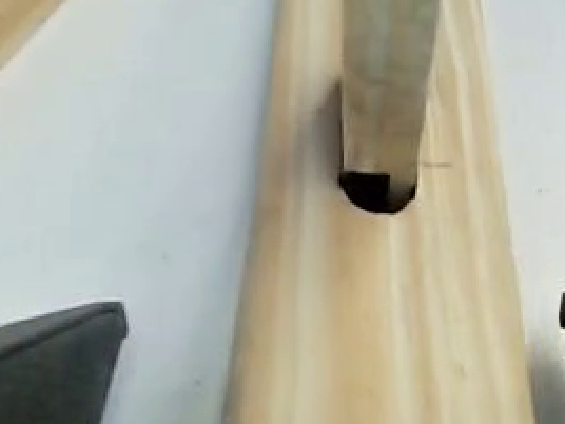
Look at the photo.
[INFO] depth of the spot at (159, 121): 15.0cm
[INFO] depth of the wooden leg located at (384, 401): 8.0cm
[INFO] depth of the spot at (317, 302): 8.8cm
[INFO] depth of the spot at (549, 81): 14.1cm
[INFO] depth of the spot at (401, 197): 9.4cm
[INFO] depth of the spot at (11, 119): 16.0cm
